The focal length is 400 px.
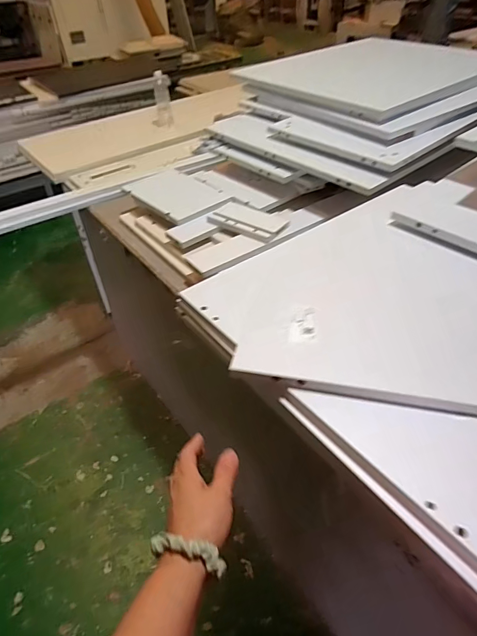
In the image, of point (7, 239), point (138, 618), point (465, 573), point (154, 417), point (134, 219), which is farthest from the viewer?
point (7, 239)

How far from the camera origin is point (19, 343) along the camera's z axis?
1849 mm

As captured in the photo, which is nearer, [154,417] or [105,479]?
[105,479]

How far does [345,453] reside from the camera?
46.2 centimetres

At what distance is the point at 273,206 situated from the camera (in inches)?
42.89

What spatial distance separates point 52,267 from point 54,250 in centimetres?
10.7

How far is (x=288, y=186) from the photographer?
1144 millimetres

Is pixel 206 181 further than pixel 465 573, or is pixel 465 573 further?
pixel 206 181

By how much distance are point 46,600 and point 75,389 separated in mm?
750

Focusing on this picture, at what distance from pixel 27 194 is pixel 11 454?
64.60 inches

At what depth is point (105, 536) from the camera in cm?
129.7

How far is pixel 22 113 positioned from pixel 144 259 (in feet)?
6.231

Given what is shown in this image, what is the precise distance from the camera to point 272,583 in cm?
115.9

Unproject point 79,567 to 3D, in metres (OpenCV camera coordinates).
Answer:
(-0.489, 0.765, 1.238)

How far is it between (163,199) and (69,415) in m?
0.985

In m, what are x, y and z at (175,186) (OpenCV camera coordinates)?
(-0.186, -0.387, 1.187)

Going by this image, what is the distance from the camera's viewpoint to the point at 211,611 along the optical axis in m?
1.122

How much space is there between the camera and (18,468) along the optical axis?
4.736 ft

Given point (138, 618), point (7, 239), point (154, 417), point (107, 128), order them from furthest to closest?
1. point (7, 239)
2. point (107, 128)
3. point (154, 417)
4. point (138, 618)

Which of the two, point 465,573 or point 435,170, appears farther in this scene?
point 435,170

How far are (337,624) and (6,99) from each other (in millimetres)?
2849

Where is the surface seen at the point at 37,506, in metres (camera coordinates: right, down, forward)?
(-0.678, 0.633, 1.360)

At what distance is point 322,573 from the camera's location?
3.416 ft
